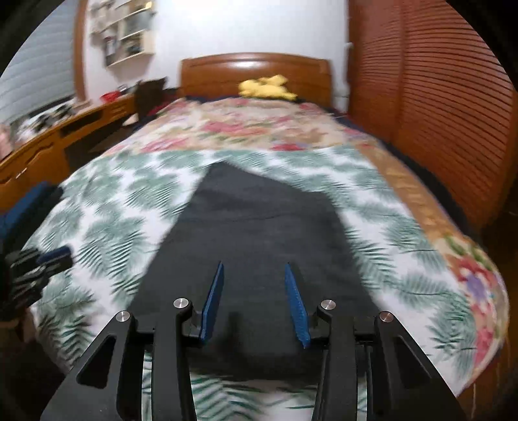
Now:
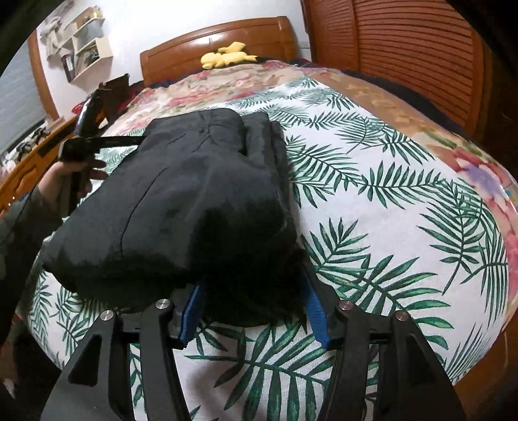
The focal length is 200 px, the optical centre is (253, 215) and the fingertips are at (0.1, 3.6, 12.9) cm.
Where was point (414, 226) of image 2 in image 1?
[422, 325]
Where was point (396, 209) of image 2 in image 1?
[414, 312]
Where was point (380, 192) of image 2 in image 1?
[406, 297]
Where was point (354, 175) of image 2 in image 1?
[392, 279]
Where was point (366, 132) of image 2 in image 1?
[402, 234]
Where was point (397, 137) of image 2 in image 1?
[424, 244]
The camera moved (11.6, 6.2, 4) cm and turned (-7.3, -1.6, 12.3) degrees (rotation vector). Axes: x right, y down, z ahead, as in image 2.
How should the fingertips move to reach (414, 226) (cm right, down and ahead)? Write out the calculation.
Match in image 1: (422, 325)
Lens distortion: too large to triangulate
Depth: about 12.2 cm
Right of the camera: about 13.0 cm
Down from the camera: about 0.9 cm
From the fingertips = (right, down, depth) - fingertips = (13.0, 0.9, 12.2) - (0.1, 3.6, 12.9) = (12.9, -2.7, -0.7) cm
Between the fingers? no
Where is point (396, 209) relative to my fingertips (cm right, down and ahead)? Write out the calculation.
Match in image 1: (414, 312)
Lens distortion: too large to triangulate
Depth: about 14.1 cm
Right of the camera: about 12.5 cm
Down from the camera: about -0.5 cm
From the fingertips = (right, down, depth) - fingertips = (12.5, -0.5, 14.1) - (0.1, 3.6, 12.9) = (12.4, -4.1, 1.2) cm
Between the fingers? no
